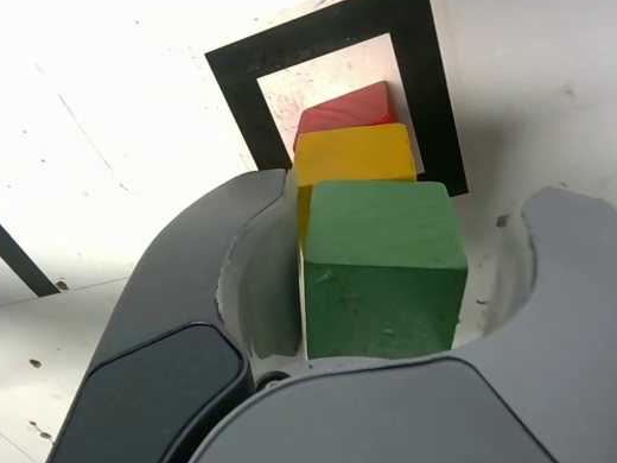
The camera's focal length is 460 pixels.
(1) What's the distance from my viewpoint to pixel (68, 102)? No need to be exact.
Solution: 22 cm
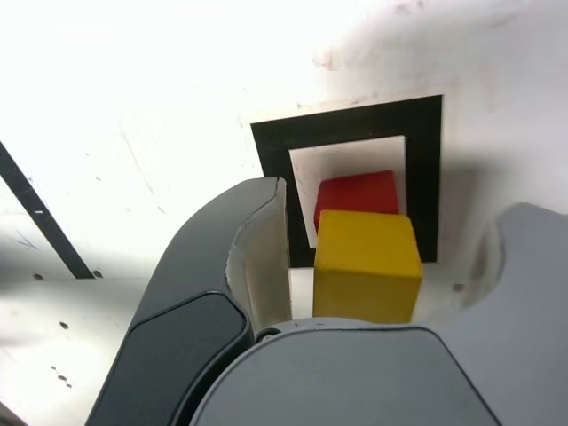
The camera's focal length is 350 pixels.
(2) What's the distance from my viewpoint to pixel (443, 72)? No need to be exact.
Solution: 16 cm
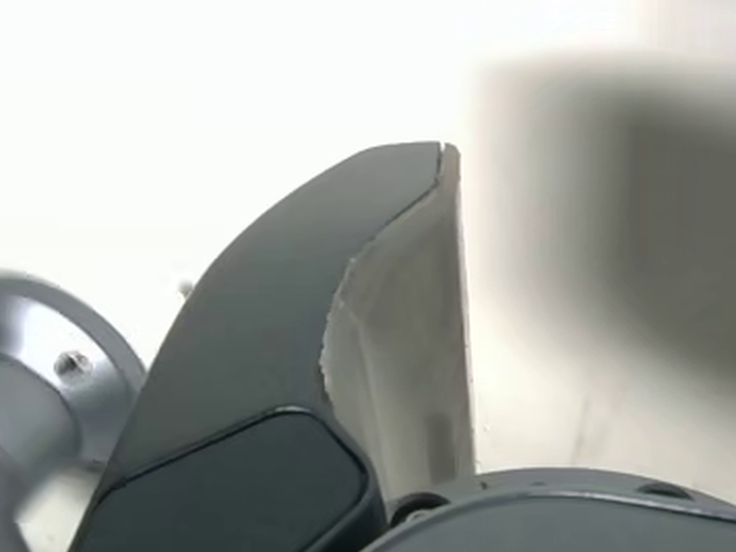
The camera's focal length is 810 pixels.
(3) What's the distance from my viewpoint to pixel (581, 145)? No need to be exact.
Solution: 22 cm
